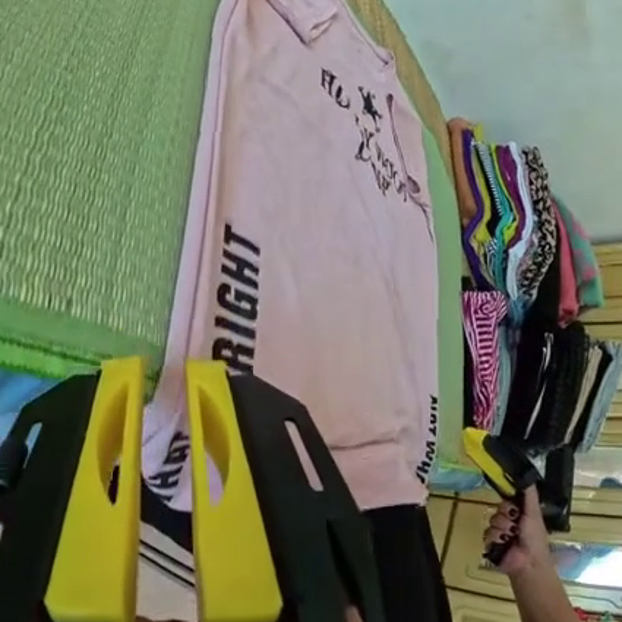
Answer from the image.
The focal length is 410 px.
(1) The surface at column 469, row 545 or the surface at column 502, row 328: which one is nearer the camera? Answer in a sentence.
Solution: The surface at column 502, row 328 sits closer.
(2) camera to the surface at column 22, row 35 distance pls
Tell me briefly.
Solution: Looks like 18.8 centimetres.
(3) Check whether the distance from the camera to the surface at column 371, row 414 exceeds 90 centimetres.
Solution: Nope.
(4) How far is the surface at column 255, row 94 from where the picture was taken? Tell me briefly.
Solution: Somewhere near 39.6 centimetres.
